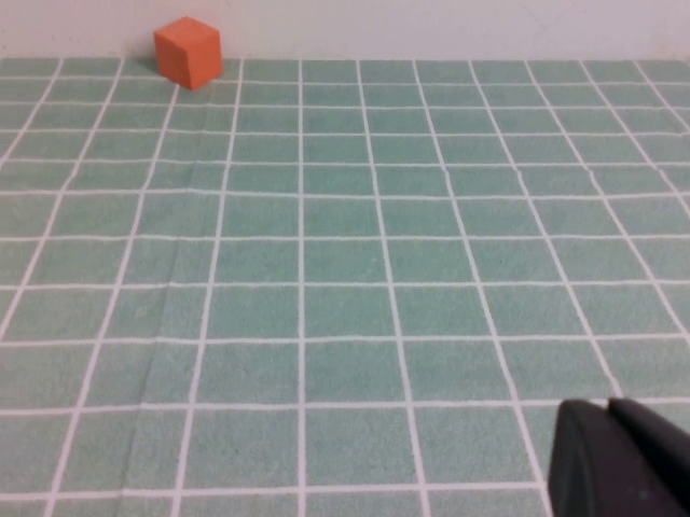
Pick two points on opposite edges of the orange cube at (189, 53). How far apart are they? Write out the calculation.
True size ≈ 5.2 cm
Edge pixels: (155, 56), (221, 51)
Apparent size = √((221 − 155)² + (56 − 51)²) = 66 px
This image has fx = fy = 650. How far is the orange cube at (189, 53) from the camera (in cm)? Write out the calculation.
Depth = focal length × true size ÷ apparent size = 650 × 5.2 ÷ 66 = 51.2 cm
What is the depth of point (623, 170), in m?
0.460
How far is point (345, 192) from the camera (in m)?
0.422
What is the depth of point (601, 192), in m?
0.439
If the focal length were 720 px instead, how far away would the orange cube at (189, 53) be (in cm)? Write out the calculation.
Depth = focal length × true size ÷ apparent size = 720 × 5.2 ÷ 66 = 56.7 cm
